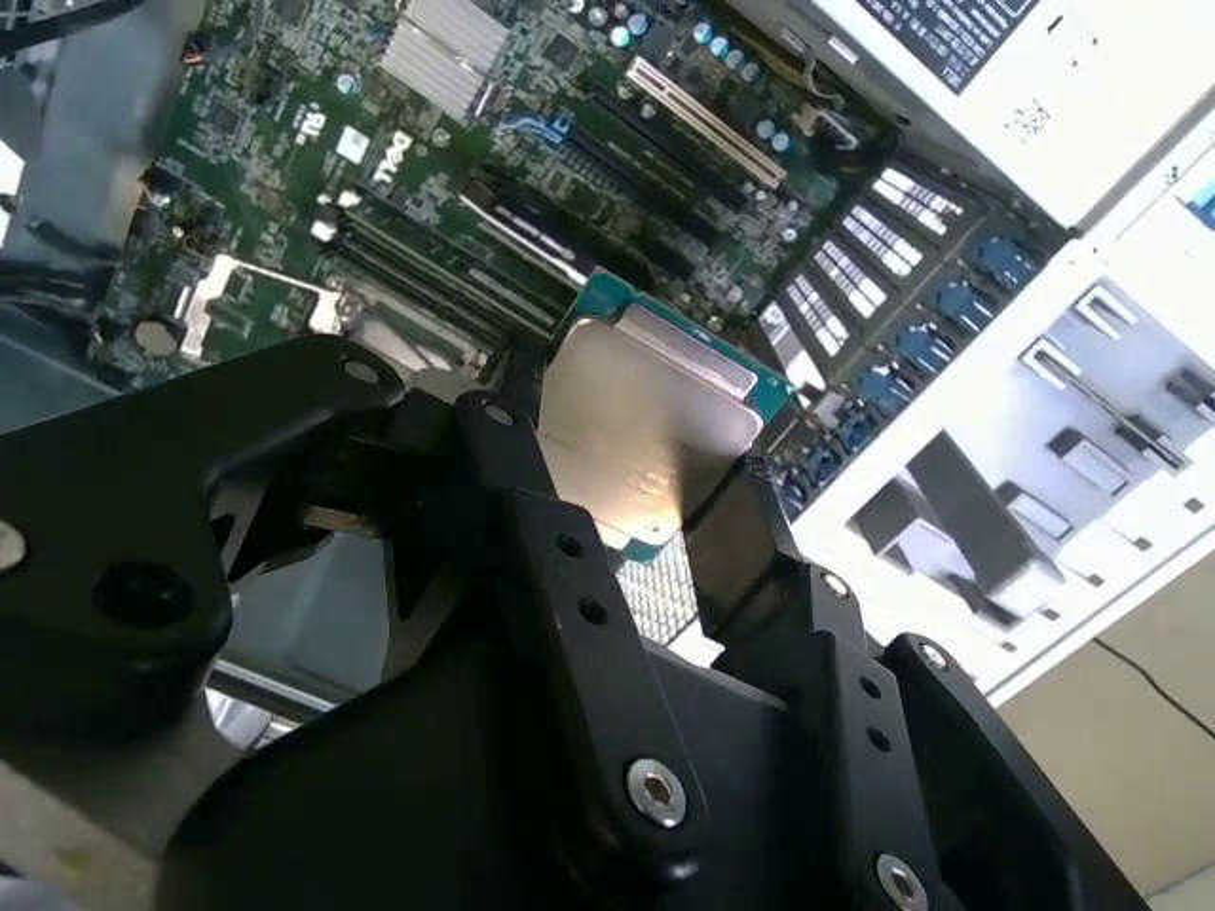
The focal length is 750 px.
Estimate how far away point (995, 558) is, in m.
0.358
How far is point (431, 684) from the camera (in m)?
0.073
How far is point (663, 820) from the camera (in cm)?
6.0
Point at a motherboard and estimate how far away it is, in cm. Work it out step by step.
Position in the image: (414, 171)
Opposite edges: (145, 193), (847, 193)
Apparent span = 847 − 145 = 702 px
Physical span ≈ 33.9 cm
Depth = focal length × physical span / apparent span = 750 × 33.9 / 702 = 36.2 cm
